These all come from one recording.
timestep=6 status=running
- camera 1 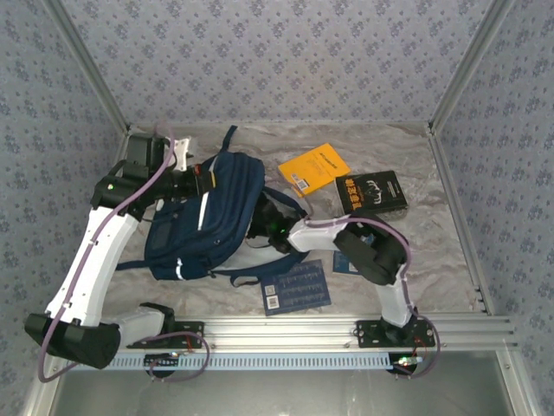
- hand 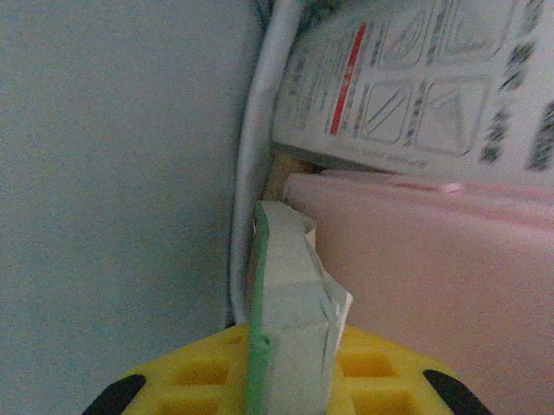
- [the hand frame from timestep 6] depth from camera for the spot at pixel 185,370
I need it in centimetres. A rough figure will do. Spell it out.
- seven centimetres
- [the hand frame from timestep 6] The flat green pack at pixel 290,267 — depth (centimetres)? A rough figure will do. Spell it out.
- seven centimetres
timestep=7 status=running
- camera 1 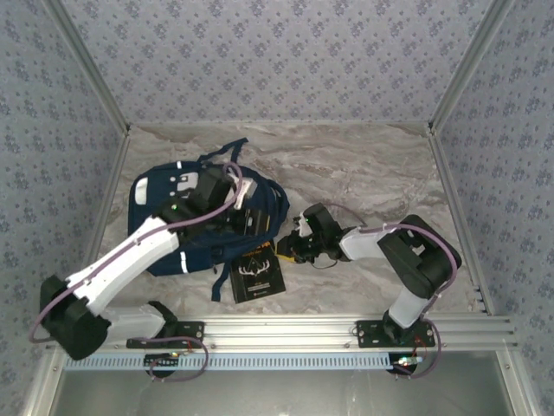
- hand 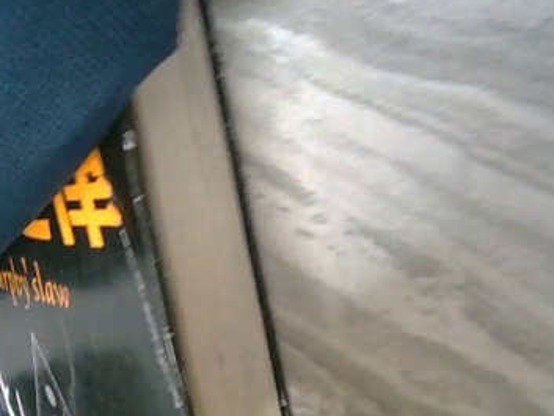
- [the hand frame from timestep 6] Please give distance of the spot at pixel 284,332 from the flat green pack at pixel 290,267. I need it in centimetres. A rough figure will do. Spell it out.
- two centimetres
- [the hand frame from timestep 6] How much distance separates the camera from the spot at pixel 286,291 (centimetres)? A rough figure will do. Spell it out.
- six centimetres
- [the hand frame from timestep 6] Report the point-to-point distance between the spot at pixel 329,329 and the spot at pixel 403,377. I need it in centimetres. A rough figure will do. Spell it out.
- two centimetres
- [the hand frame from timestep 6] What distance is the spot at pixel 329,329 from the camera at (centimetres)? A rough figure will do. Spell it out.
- five centimetres
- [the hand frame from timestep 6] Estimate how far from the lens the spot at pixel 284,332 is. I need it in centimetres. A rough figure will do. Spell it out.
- five centimetres
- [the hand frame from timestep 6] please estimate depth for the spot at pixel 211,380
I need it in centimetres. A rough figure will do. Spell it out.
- seven centimetres
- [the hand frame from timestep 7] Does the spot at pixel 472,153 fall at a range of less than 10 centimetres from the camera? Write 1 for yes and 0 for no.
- 1
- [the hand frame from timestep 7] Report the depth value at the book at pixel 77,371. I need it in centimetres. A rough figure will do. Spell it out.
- thirteen centimetres
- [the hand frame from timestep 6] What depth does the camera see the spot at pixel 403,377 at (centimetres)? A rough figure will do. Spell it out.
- six centimetres
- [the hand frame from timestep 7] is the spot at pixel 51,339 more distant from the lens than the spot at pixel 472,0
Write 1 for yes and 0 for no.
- 1
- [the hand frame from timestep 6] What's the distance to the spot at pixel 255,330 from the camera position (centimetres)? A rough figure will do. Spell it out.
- five centimetres
